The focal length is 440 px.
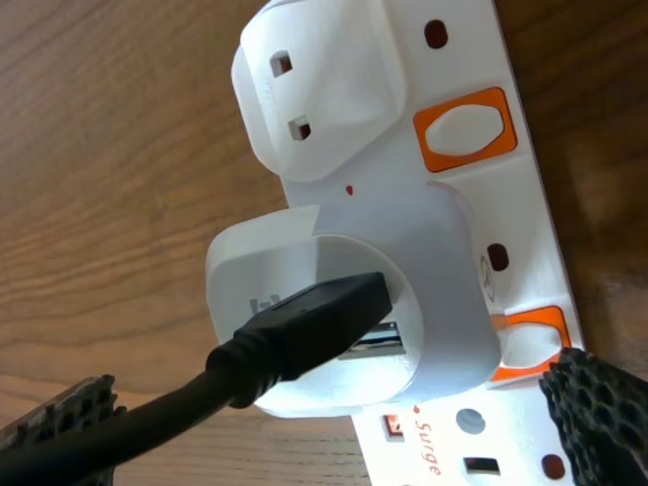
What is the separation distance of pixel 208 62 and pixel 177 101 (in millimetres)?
22

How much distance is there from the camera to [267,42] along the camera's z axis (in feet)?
0.383

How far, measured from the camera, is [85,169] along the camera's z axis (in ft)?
0.676

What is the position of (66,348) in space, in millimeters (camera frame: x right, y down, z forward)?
(-146, 60, 244)

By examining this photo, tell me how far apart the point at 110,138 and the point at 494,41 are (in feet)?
0.541

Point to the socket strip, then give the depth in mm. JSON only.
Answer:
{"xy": [481, 203], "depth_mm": 104}

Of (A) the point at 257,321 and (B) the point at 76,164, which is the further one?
(B) the point at 76,164

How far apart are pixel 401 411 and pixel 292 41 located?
10.5 cm

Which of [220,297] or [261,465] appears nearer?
[220,297]

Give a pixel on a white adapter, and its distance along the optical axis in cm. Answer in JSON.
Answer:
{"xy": [444, 311], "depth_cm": 8.1}

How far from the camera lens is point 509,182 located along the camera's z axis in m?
0.103

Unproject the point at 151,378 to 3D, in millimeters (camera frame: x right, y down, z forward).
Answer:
(-85, 67, 214)

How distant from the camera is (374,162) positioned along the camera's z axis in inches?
4.38

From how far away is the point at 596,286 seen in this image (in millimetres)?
118

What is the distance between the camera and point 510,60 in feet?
0.384

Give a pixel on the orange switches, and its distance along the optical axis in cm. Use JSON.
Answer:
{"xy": [469, 128], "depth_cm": 10.3}

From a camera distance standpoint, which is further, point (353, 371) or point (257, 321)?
point (353, 371)

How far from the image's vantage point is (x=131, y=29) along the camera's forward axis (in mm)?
176

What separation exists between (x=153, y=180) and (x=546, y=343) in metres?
0.159

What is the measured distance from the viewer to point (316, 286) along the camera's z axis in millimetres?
82
